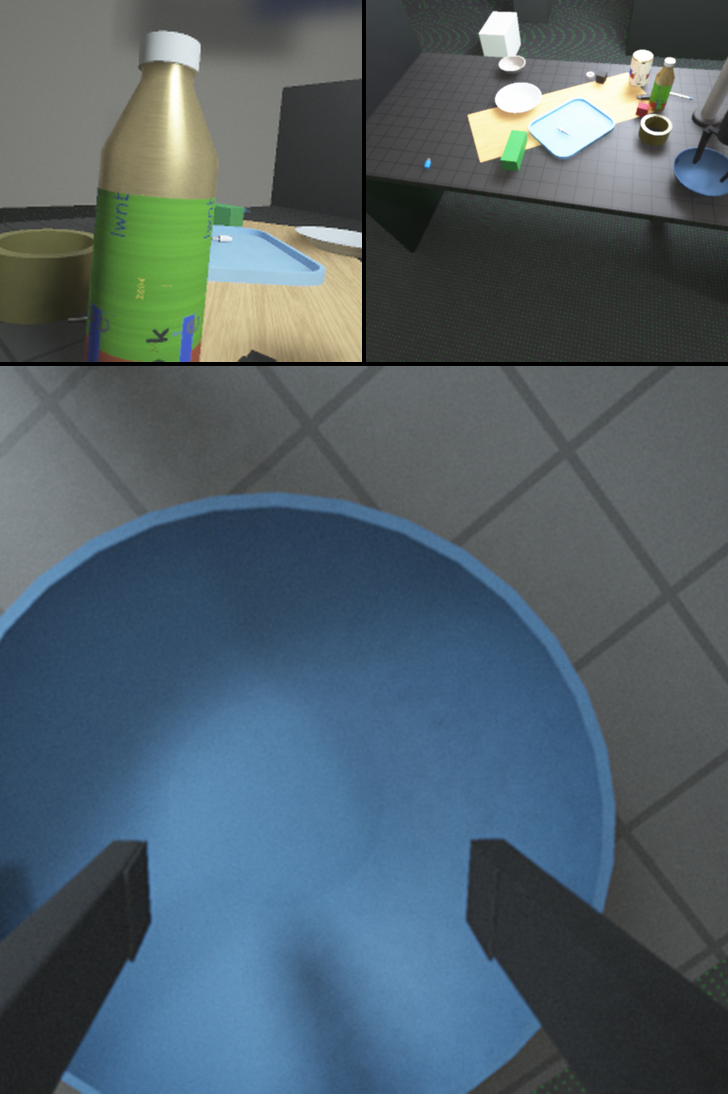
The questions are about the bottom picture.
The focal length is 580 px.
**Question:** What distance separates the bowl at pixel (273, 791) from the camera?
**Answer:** 184 mm.

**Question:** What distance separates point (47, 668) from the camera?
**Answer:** 147 mm.

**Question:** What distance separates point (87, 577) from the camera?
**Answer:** 134 mm.

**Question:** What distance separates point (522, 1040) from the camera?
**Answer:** 162 mm.

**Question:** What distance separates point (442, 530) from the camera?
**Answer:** 181 mm.

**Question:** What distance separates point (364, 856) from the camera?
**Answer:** 191 mm.

